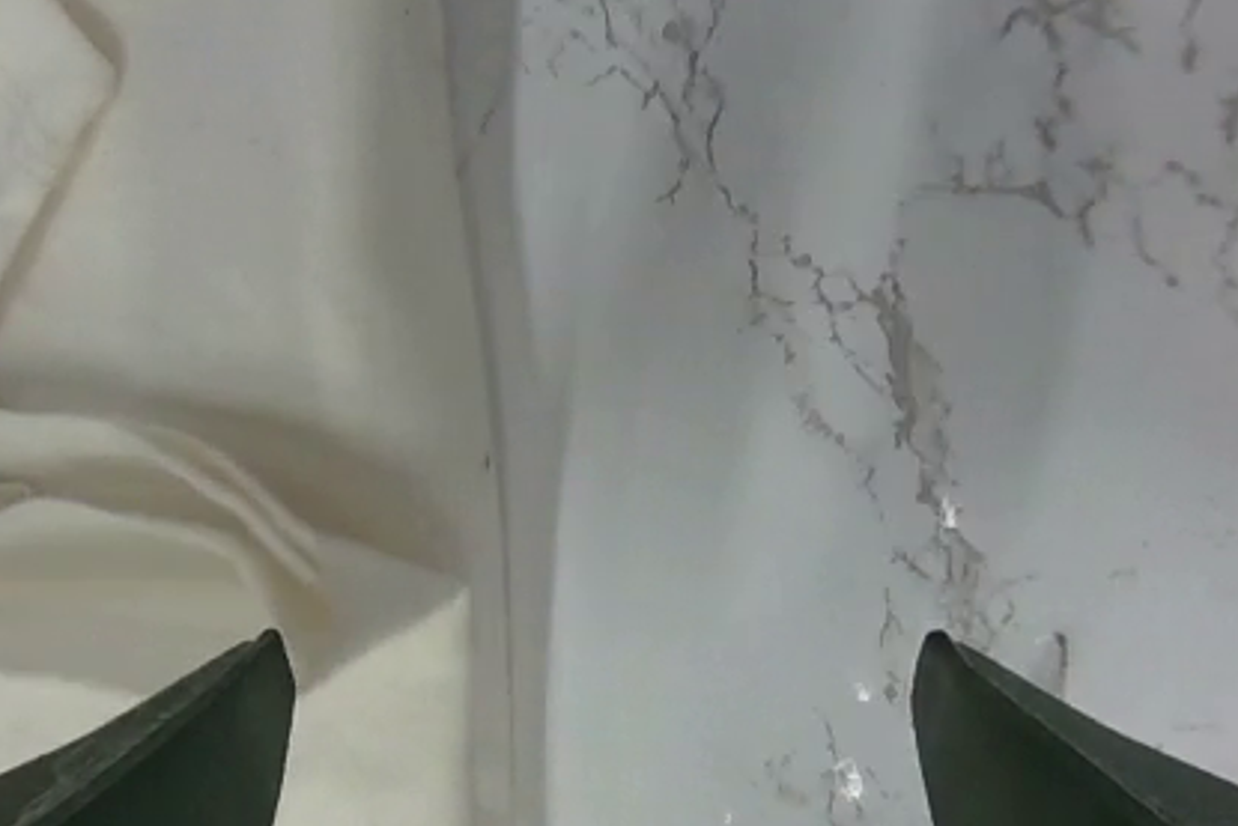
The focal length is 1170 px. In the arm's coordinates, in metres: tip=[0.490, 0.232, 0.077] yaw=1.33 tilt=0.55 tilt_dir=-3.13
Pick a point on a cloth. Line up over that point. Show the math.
Cloth: pixel (76, 371)
Where the gripper would land: (647, 523)
Offset right in the image ≈ -0.092 m
Offset up in the image ≈ 0.028 m
Image right, in the arm's axes = (cos(yaw), sin(yaw)) = (cos(1.33), sin(1.33)) = (0.238, 0.971)
Image up, in the arm's axes = (-sin(yaw), cos(yaw)) = (-0.971, 0.238)
Move = offset right × image right + offset up × image up = -0.092 × (0.238, 0.971) + 0.028 × (-0.971, 0.238) = (-0.049, -0.083) m
Target = tip + move = (0.490, 0.232) + (-0.049, -0.083) = (0.441, 0.149) m
Distance to move = √((-0.049)² + (-0.083)²) = 0.096 m
Lined up before the move (within 0.02 m)? 0.096 ≥ 0.02, so no
